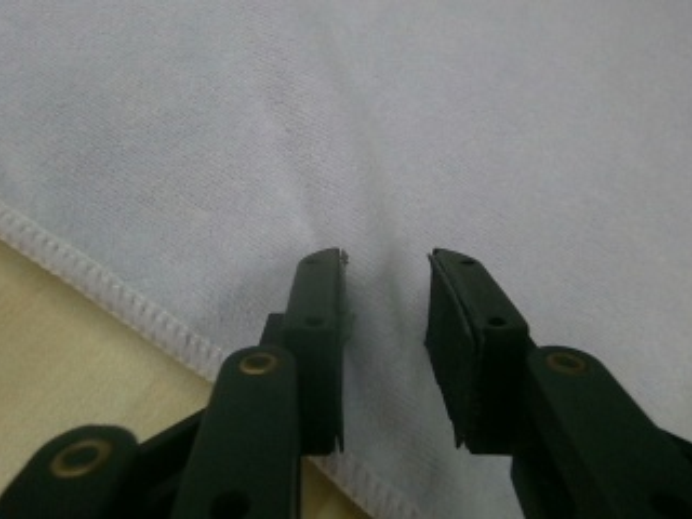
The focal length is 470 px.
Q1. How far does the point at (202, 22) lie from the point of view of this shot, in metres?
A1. Approximately 0.152 m

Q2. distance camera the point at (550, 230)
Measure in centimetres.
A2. Approximately 16.7 cm

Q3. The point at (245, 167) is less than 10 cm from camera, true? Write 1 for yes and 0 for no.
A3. 0

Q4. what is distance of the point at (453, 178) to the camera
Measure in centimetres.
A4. Approximately 16.4 cm

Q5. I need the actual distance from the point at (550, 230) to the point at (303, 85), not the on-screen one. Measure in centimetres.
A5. Approximately 9.9 cm

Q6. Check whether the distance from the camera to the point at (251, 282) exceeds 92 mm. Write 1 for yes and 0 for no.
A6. 1

